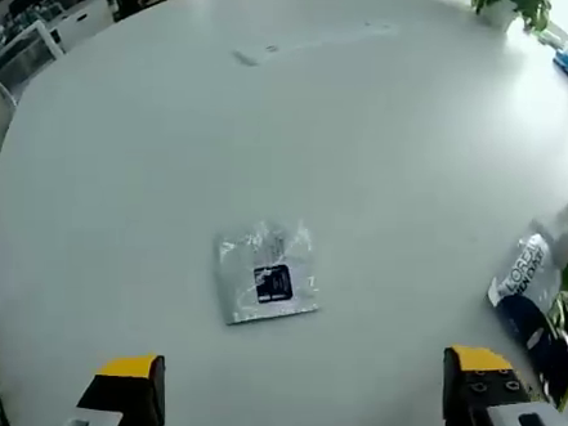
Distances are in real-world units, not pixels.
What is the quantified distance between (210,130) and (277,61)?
13.9cm

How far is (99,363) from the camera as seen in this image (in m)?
0.140

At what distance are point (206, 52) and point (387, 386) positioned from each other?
0.424 metres

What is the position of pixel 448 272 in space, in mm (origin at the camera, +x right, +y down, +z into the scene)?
(116, 41, 164)

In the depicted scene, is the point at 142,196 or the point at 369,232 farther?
the point at 142,196

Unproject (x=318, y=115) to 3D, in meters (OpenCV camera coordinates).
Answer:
(0.032, -0.092, 0.244)

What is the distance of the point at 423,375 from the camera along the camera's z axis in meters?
0.131

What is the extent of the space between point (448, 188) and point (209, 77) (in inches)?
11.09

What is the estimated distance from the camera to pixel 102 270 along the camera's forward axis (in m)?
0.176

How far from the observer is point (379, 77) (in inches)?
10.99

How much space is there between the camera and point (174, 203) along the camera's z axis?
0.661ft

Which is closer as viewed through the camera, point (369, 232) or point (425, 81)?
point (369, 232)

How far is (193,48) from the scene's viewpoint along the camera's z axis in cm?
34.1

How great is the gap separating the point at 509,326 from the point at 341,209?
0.160 meters

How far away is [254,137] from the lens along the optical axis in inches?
9.14

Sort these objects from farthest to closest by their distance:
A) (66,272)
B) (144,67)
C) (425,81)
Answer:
1. (144,67)
2. (425,81)
3. (66,272)

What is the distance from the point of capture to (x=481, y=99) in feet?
0.885
